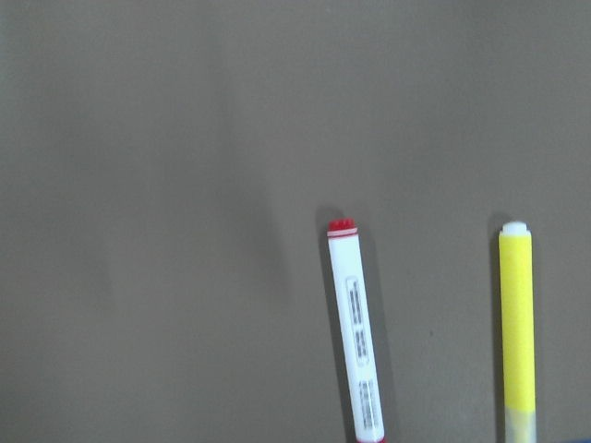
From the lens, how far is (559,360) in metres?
0.227

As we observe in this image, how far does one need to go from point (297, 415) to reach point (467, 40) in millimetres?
213

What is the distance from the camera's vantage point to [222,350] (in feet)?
0.722

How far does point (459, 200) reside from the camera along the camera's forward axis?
222 millimetres

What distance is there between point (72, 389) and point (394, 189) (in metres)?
0.194

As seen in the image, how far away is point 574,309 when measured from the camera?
0.743ft

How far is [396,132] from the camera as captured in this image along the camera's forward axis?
0.719 ft

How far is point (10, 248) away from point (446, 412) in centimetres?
23.9

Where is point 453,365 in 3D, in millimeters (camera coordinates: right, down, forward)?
(83, 75, 226)

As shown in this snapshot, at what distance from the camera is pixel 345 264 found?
20.7cm

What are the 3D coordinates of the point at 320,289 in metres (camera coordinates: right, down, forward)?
(0.013, 0.034, 0.221)

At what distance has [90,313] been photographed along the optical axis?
0.216 m

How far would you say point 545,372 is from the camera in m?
0.227

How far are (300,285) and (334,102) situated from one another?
95 millimetres

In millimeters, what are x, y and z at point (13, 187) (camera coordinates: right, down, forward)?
(-140, -18, 212)

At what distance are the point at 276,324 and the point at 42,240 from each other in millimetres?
125

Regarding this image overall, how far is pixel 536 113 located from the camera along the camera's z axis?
0.222 meters

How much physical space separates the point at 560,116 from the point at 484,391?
0.492ft
